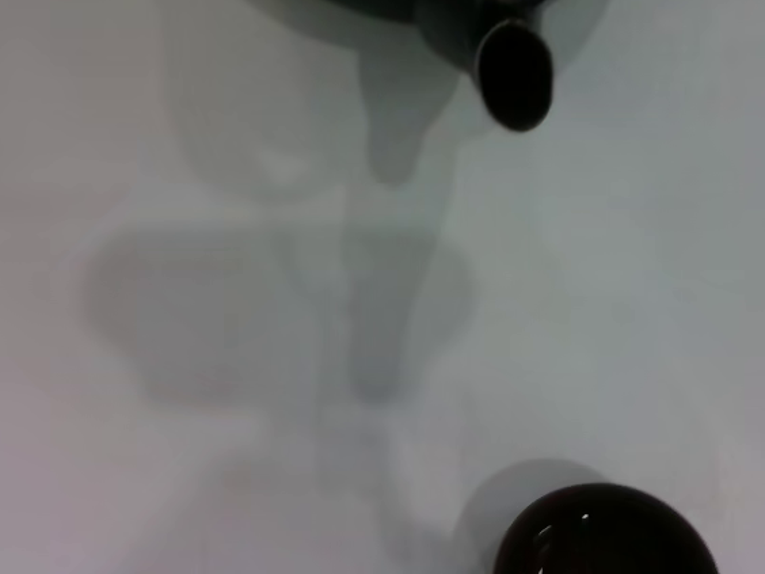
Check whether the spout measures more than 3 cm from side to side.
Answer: No.
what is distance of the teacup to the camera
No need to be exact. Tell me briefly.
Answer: The teacup sits 19 cm from the camera.
